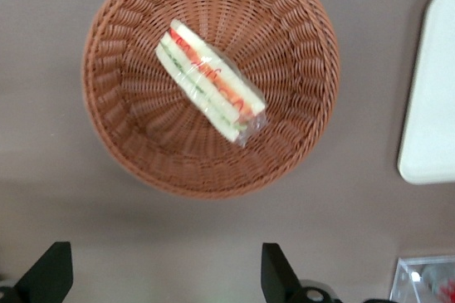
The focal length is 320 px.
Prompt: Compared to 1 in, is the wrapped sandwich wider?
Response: yes

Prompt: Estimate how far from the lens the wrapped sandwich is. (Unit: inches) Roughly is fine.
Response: 13 in

